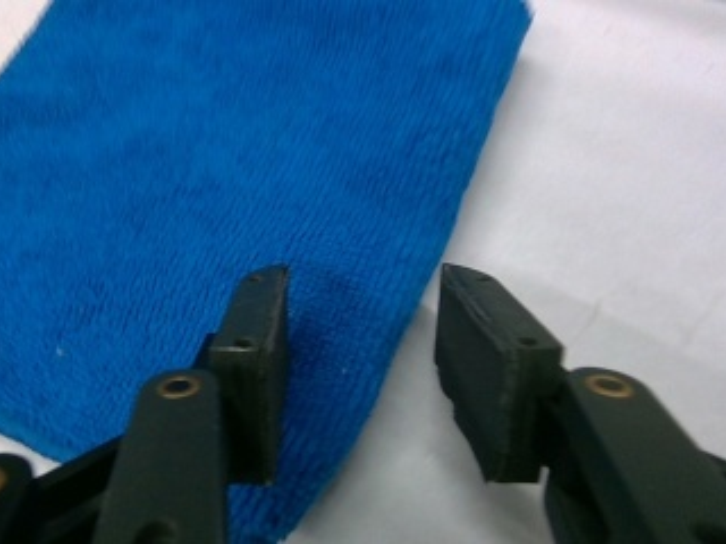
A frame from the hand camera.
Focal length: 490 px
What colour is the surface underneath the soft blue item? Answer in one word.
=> White
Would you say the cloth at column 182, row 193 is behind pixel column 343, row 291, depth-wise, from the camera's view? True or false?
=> true
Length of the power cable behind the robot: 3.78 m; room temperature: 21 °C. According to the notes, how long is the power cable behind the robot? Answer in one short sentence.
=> The power cable is 3.78 m long.
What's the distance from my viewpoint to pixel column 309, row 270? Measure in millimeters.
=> 109
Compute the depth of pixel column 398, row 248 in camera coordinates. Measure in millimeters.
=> 110
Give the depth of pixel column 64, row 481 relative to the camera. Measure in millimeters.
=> 61
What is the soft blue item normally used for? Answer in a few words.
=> Wiping or drying things
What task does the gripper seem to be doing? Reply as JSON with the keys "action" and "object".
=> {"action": "grasp", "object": "blue cloth"}
